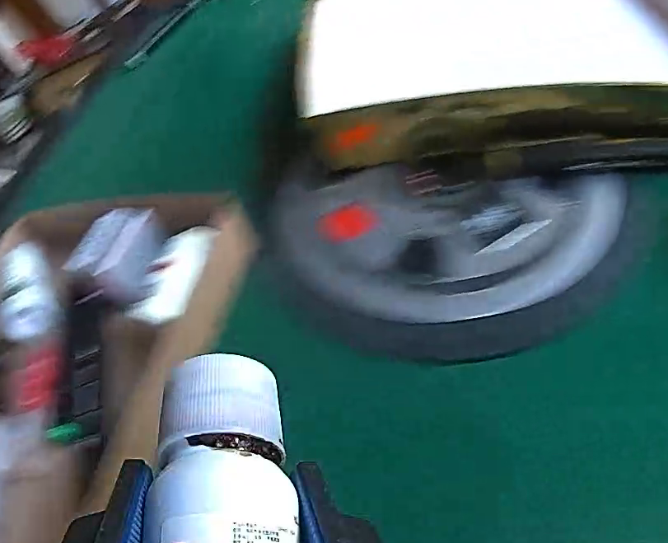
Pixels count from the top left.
(1) I need to know which is nearer the camera, pixel <25, 62> or pixel <519, 243>. Answer in a sentence.
Solution: Of the two, pixel <25, 62> and pixel <519, 243>, the one nearest the camera is pixel <519, 243>.
(2) Could you estimate how far pixel <558, 538> is from the camera? Tell me briefly.
Solution: The image puts pixel <558, 538> at a depth of 15 centimetres.
(3) distance camera pixel <580, 487>
Answer in a sentence.
Solution: Seen from the camera, pixel <580, 487> lies at a depth of 16 centimetres.
(4) Pixel <467, 397> is how far from the camera? Answer in a sentence.
Solution: The distance between the camera and pixel <467, 397> comes out to 20 centimetres.
